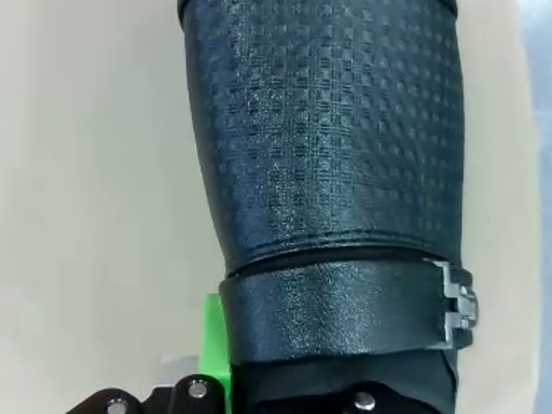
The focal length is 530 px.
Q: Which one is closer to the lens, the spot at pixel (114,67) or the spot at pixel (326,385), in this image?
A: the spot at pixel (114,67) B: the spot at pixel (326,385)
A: B: the spot at pixel (326,385)
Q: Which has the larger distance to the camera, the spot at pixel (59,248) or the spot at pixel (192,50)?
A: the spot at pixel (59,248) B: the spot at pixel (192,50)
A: A: the spot at pixel (59,248)
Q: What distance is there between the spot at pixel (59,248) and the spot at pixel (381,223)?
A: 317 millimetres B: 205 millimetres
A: B: 205 millimetres
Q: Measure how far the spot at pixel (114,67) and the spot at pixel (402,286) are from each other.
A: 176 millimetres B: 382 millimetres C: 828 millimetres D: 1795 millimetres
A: A: 176 millimetres
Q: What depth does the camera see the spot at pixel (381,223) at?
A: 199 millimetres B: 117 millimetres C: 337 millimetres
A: B: 117 millimetres
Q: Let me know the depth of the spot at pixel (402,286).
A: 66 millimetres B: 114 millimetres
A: B: 114 millimetres
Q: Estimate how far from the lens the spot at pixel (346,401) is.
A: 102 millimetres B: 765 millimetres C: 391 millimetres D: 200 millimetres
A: A: 102 millimetres
